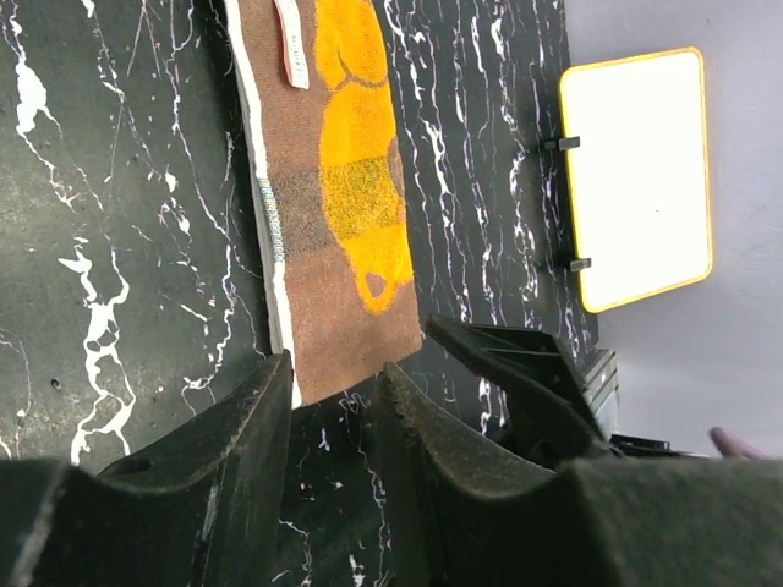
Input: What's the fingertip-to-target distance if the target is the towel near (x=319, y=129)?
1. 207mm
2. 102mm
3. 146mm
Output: 1. 207mm
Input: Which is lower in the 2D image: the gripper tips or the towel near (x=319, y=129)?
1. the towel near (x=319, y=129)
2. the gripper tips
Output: 2. the gripper tips
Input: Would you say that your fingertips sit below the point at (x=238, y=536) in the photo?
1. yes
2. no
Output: 2. no
